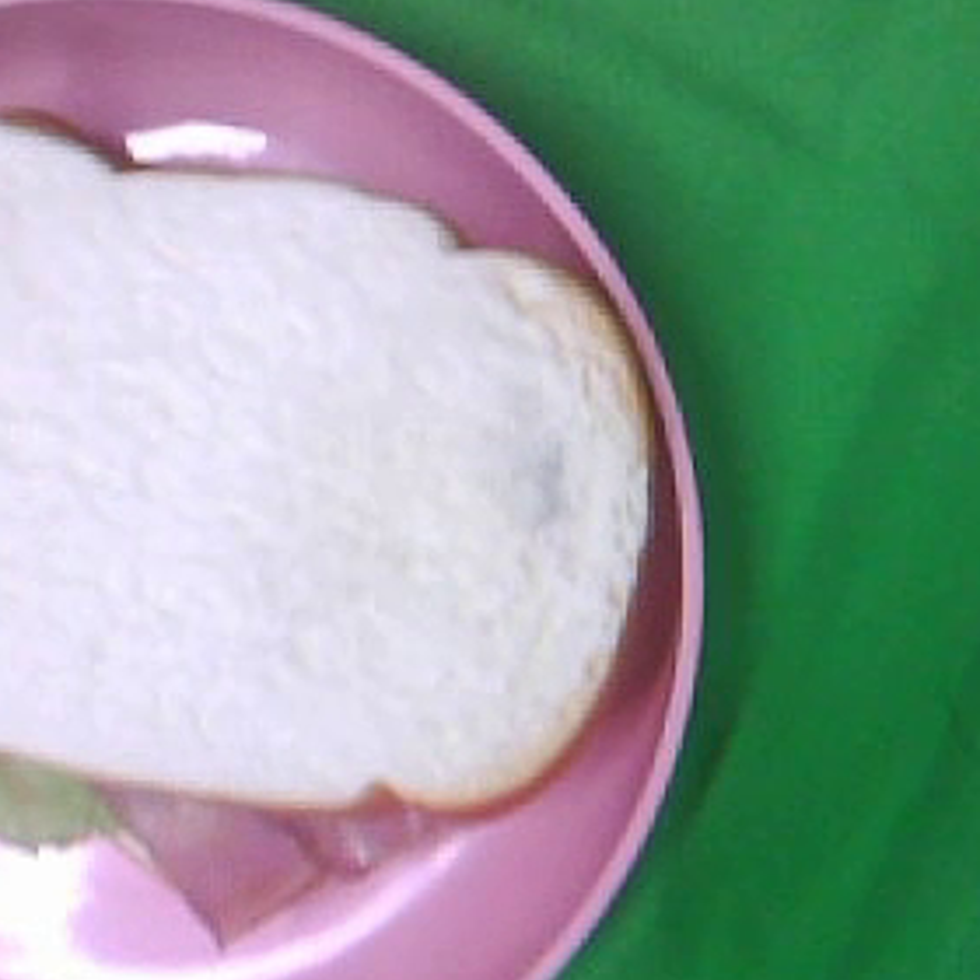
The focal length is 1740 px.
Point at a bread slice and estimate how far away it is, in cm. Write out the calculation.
Position in the image: (239, 484)
Opposite edges: (171, 788), (296, 181)
Apparent span = sqrt((296 - 171)^2 + (788 - 181)^2) = 620 px
Actual span: about 9.9 cm
Distance = focal length * actual span / apparent span = 1740 * 9.9 / 620 = 27.8 cm
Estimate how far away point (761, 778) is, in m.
0.32
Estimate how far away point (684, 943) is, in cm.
32.5
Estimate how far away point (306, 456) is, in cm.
28.0
